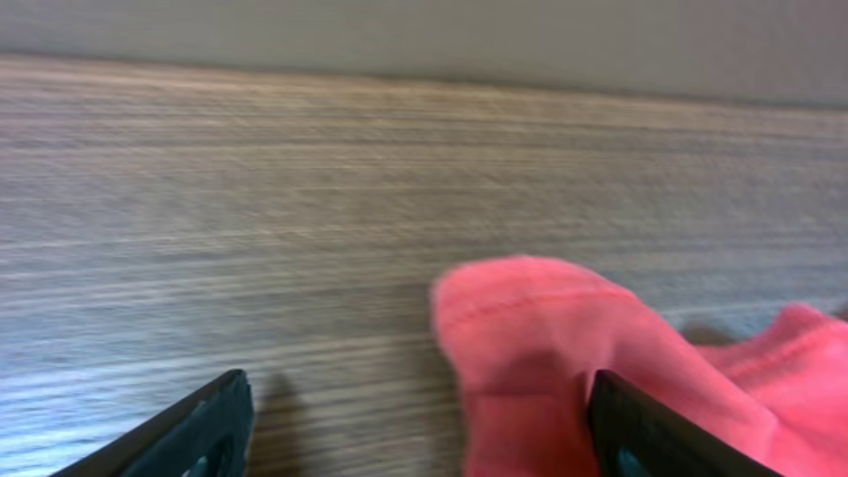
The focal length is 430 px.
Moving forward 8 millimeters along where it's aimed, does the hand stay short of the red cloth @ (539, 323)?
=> Yes
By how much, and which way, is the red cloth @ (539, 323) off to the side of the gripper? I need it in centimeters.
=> Right: 3.1 centimeters
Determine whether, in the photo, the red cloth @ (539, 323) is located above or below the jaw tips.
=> Above
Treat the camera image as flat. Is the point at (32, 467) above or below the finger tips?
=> Below
